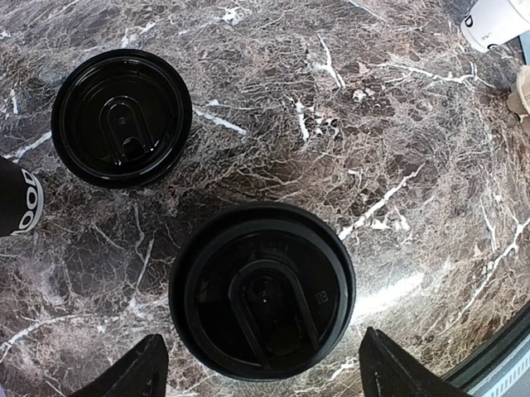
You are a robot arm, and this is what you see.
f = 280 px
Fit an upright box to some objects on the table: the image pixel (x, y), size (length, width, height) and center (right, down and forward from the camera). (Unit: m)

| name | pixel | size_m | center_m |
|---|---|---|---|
| black plastic lid | [122, 118] | [0.085, 0.084, 0.098] | [-0.090, -0.046, 0.186] |

